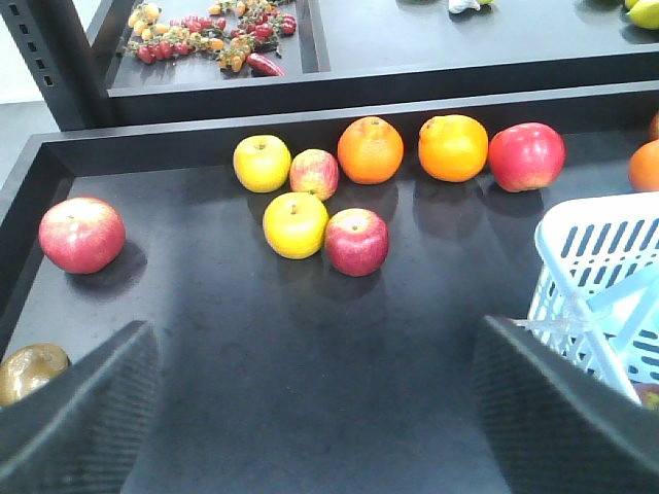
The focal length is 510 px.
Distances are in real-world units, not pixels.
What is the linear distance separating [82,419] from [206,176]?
2.282 feet

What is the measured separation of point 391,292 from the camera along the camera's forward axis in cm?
59.5

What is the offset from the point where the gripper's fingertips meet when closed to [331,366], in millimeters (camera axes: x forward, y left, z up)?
(411, -14, -119)

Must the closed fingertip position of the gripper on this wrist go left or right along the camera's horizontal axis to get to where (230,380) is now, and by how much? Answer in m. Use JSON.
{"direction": "left", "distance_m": 0.090}

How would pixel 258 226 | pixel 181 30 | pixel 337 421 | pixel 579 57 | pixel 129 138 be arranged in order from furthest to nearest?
pixel 181 30 → pixel 579 57 → pixel 129 138 → pixel 258 226 → pixel 337 421

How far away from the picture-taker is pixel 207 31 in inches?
41.10

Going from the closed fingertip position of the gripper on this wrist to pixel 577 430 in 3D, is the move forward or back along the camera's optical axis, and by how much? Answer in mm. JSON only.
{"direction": "back", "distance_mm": 43}

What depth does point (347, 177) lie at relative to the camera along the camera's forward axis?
29.28 inches

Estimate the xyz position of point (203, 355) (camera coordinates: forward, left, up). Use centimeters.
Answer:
(54.8, 12.2, -14.2)

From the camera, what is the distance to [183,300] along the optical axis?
1.970 ft

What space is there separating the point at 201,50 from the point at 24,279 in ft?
1.893

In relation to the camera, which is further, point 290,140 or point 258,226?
point 290,140

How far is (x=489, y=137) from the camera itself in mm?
776

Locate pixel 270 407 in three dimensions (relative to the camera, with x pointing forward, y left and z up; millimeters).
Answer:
(504, 46, -181)

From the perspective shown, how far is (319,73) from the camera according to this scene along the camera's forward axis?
0.818m

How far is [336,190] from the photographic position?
72.4 cm

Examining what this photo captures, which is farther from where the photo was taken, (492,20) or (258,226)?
(492,20)

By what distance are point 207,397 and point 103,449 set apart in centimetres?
45.1

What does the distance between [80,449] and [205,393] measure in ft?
1.517

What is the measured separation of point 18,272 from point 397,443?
19.36 inches

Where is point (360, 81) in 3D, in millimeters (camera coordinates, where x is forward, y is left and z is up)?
(809, -69, 225)

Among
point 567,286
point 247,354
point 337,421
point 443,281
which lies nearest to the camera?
point 567,286

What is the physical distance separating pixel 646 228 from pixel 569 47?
0.592m

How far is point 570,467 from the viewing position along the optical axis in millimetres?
80

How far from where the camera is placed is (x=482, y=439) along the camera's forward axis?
47.4cm

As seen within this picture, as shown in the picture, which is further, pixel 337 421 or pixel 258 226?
pixel 258 226

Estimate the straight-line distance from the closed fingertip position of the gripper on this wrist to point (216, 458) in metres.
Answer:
0.409
